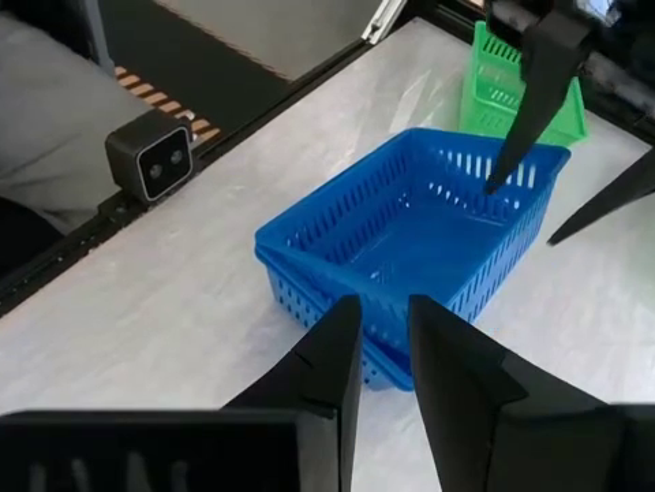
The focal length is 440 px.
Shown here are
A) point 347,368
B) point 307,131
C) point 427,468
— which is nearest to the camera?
point 347,368

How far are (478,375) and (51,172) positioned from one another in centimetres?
63.6

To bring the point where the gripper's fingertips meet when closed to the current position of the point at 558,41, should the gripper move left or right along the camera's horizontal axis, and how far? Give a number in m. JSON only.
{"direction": "right", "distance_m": 0.083}

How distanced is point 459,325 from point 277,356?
20.0cm

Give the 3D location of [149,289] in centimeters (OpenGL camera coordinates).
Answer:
(-10.9, -2.6, -28.1)

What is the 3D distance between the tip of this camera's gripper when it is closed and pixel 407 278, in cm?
18.0

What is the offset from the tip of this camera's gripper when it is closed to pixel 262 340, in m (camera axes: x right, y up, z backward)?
(-0.056, -0.039, -0.166)

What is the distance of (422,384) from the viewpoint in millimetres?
92

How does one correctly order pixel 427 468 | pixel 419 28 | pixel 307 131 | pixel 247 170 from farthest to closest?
pixel 419 28
pixel 307 131
pixel 247 170
pixel 427 468

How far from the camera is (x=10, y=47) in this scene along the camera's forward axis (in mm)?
595

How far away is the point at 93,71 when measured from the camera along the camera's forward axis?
2.053ft

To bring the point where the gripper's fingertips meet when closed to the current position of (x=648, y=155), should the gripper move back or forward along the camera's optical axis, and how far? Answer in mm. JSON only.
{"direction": "forward", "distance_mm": 66}

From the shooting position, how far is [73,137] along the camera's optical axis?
57.0cm

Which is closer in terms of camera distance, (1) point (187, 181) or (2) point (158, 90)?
(1) point (187, 181)

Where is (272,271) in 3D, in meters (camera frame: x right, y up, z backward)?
(-0.030, -0.014, -0.251)

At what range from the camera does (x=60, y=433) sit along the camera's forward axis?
3.6 cm

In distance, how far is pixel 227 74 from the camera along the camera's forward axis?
5.820 feet

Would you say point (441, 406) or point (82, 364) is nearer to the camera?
point (441, 406)

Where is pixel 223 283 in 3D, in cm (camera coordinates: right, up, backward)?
(-6.7, -2.4, -29.2)

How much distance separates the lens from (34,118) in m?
0.570

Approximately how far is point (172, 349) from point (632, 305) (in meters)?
0.352

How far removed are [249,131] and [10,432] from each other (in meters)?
0.364

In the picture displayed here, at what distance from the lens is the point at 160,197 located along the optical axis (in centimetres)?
31.5

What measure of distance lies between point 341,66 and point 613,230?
1.030ft

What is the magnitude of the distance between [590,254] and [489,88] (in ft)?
0.743

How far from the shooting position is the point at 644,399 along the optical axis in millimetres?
301

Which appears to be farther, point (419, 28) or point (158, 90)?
point (158, 90)
